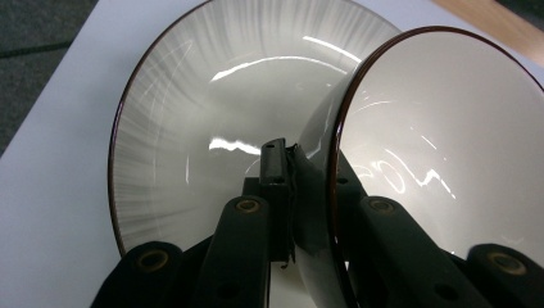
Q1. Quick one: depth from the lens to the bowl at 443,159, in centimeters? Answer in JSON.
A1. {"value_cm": 13.1}

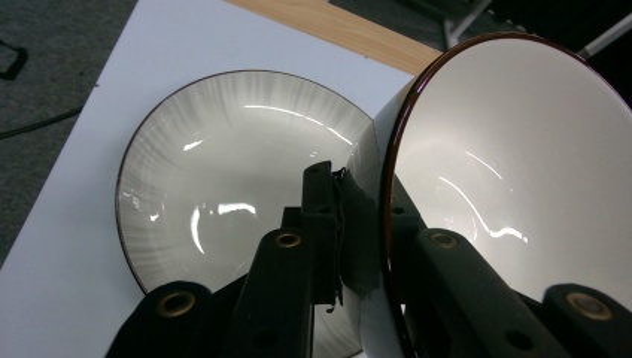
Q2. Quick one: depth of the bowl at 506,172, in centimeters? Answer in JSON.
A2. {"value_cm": 14.0}

